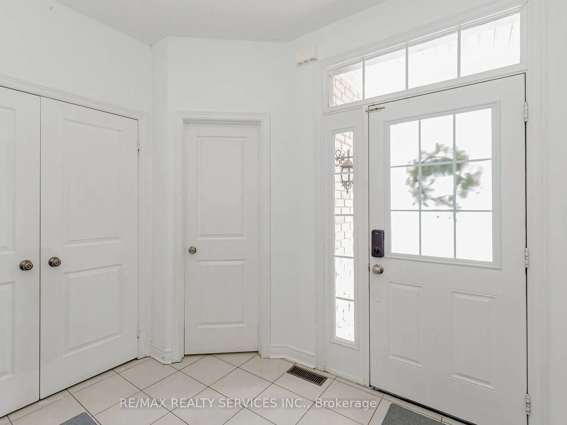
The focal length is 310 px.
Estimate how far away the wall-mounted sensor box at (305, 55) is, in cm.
236.1
